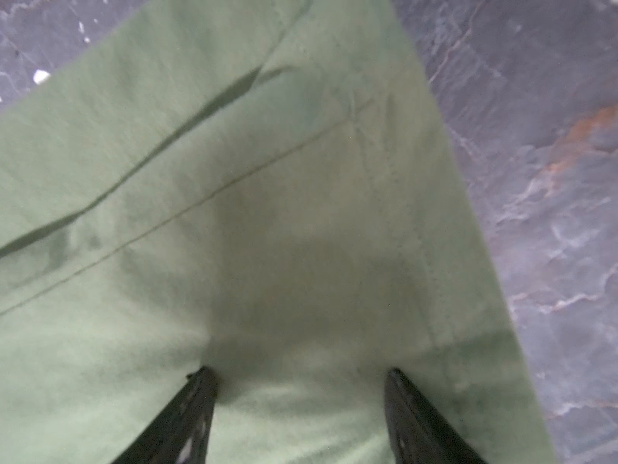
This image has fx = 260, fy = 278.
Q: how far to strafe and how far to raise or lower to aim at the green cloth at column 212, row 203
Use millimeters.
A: 28 millimetres left, 57 millimetres up
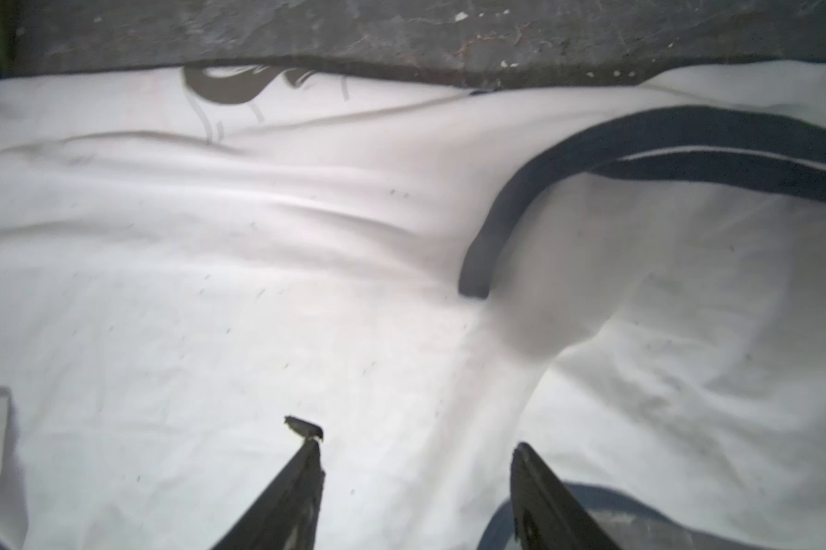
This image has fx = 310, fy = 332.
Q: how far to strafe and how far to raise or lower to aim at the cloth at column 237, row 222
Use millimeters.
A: 118 millimetres left, 25 millimetres up
